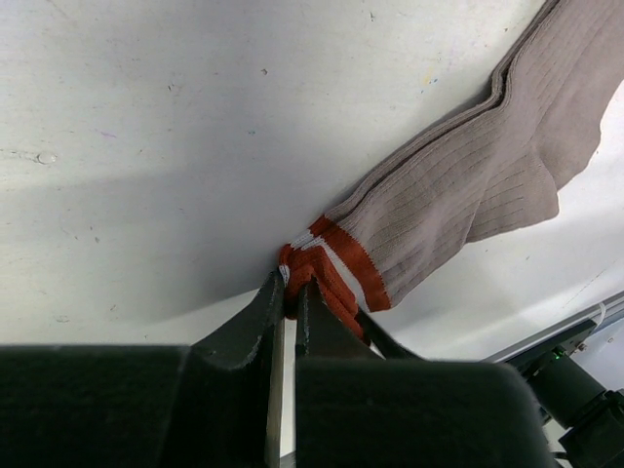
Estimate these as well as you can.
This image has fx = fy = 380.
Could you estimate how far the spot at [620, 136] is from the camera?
Around 0.222 m.
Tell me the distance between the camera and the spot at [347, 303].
Around 0.165 m.
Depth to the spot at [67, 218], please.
Around 0.100 m.
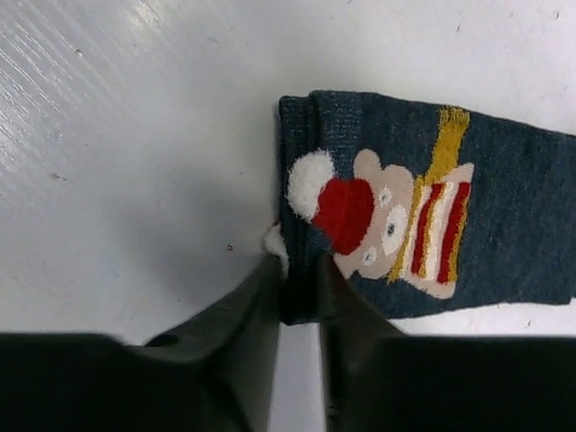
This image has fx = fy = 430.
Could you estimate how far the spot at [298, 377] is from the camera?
Around 0.166 m.
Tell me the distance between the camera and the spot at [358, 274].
Around 0.148 m.
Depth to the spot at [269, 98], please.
Around 0.134 m.
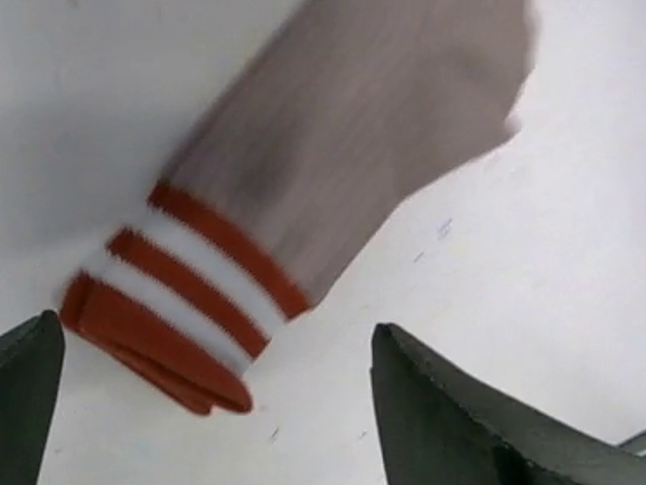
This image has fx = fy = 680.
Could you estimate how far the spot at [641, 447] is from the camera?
Around 0.452 m.
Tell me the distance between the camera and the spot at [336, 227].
Around 0.257 m.
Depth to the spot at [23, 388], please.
Around 0.119 m.
